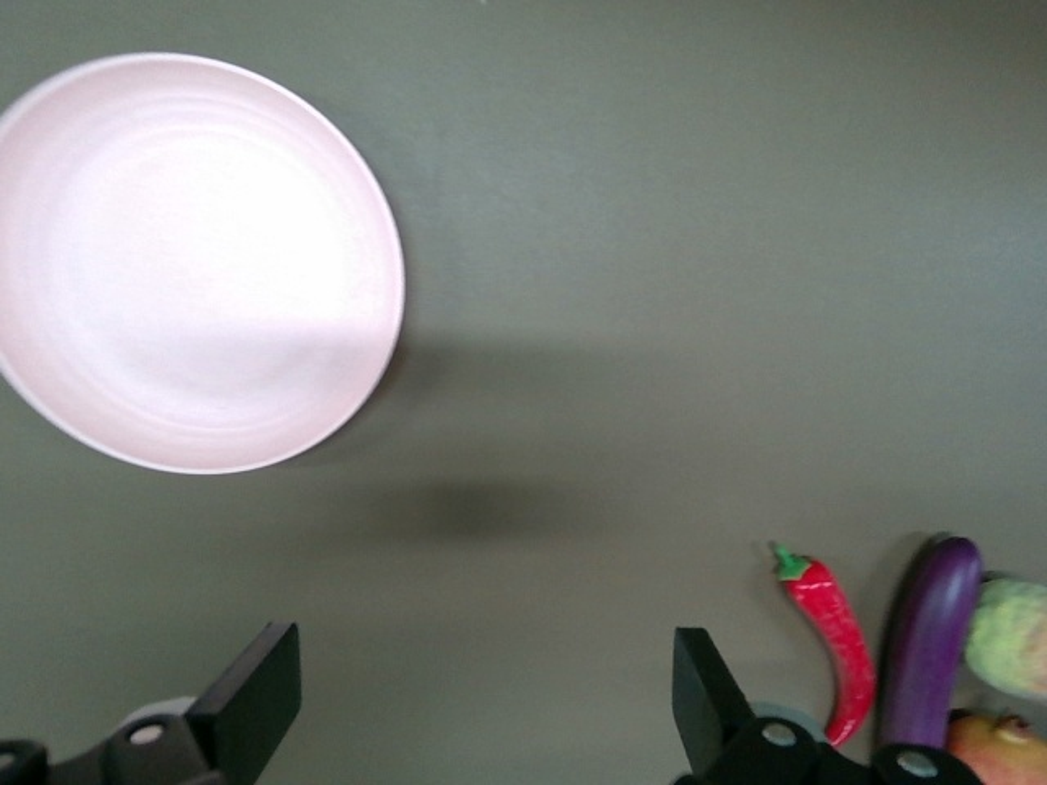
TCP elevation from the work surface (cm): 20.3
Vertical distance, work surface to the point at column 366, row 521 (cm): 0.0
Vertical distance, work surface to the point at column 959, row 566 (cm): 2.6
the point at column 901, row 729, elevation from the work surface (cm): 2.2
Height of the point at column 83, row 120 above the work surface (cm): 1.8
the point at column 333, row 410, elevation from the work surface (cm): 1.7
